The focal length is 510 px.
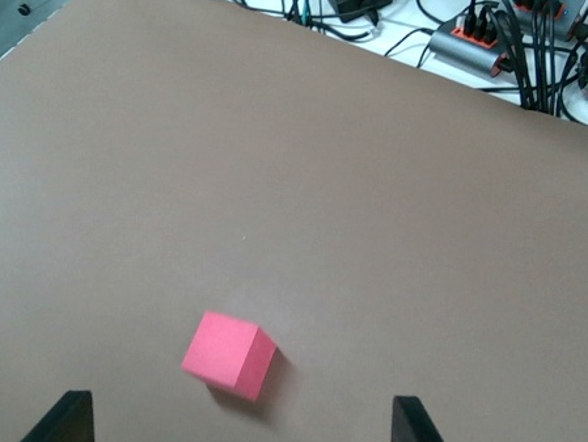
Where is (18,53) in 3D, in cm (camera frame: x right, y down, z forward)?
(-53.3, -32.5, 96.4)

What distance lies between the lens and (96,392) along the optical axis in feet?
1.768

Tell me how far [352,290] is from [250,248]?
13.2 centimetres

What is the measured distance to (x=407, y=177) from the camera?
1.901 ft

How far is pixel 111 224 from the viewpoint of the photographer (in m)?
0.663

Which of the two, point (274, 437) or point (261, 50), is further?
point (261, 50)

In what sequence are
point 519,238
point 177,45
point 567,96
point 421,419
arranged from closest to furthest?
1. point 421,419
2. point 519,238
3. point 567,96
4. point 177,45

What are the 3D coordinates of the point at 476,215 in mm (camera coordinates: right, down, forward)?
(188, -5, 532)

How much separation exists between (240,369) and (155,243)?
0.243 meters

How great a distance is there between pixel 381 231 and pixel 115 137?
0.436 meters

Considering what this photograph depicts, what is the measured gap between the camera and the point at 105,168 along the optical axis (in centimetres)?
72.4

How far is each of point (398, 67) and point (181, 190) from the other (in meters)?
0.327

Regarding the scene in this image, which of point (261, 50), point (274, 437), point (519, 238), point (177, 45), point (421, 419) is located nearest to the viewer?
point (421, 419)

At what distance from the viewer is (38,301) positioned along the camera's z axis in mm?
627

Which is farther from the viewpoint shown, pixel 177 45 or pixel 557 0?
pixel 177 45

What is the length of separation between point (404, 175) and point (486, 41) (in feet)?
0.675

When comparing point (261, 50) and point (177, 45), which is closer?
point (261, 50)

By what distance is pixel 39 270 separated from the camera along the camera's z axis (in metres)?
0.654

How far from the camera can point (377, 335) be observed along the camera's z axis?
19.41 inches

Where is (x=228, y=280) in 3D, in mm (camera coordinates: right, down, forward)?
(-74, 67, 571)

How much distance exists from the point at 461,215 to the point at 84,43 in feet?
2.447

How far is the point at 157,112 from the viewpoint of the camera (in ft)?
2.490

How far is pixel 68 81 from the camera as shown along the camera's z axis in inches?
34.08
